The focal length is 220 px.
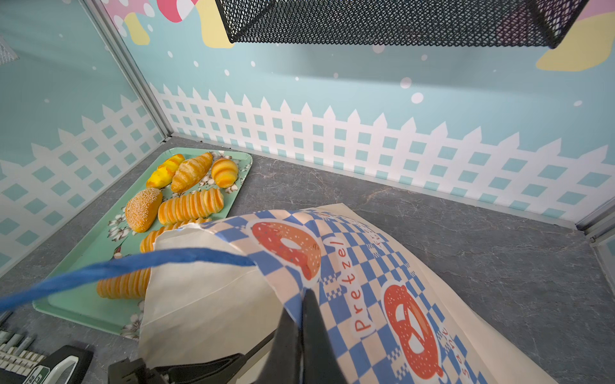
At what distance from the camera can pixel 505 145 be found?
41.6cm

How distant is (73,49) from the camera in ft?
1.79

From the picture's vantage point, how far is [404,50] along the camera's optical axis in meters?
0.38

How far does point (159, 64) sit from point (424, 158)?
30.08 inches

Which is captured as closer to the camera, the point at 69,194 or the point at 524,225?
the point at 524,225

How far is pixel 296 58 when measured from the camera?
1.528ft

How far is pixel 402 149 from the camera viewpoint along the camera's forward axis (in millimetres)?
507

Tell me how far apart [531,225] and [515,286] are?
0.15 metres

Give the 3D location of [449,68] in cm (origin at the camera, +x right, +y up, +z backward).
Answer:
(25.7, 18.7, -37.2)

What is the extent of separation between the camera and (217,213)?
51.7cm

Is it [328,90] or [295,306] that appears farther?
[328,90]

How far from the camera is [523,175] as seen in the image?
1.443ft

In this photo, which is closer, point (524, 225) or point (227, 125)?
point (524, 225)

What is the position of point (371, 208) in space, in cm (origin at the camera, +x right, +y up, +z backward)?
(16.1, -5.3, -50.0)

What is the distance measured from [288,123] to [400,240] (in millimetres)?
384

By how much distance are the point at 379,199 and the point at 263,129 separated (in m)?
0.37

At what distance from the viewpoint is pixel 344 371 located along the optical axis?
2.98 inches
